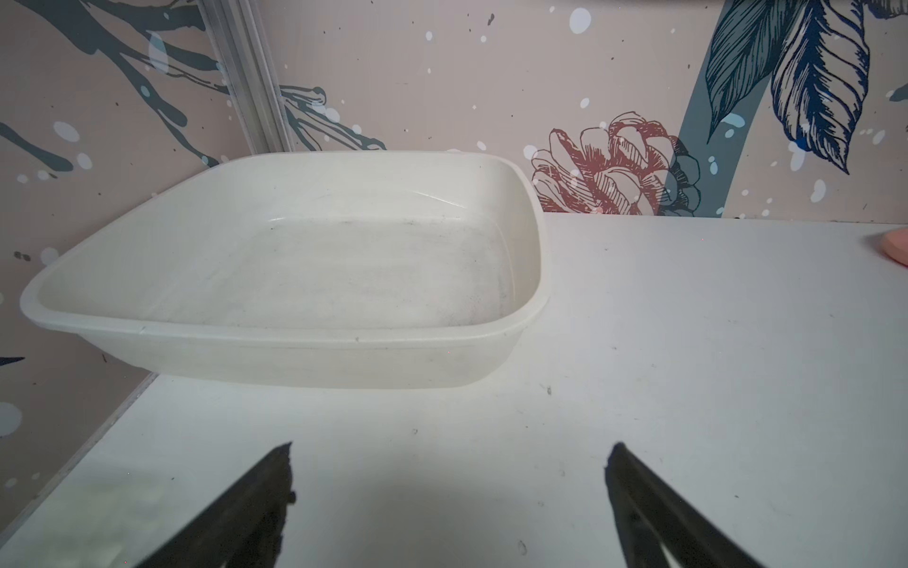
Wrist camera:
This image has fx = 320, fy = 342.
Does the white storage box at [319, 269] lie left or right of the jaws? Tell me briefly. Going by the photo, left.
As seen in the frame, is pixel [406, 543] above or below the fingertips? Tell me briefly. In the frame, pixel [406, 543] is below the fingertips.
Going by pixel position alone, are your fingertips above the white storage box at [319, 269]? No.
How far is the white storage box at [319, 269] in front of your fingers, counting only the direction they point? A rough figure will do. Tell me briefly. Something like 10 inches.
